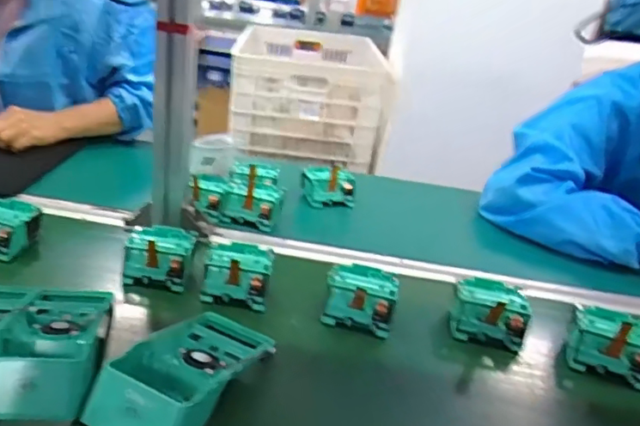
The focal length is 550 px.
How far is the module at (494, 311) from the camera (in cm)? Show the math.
Opposite edges: (452, 305), (530, 322)
Real size ≈ 8.9 cm
Size in pixels = √((530 − 452)² + (322 − 305)²) = 80 px
Distance = focal length × real size / size in pixels = 550 × 8.9 / 80 = 61.2 cm
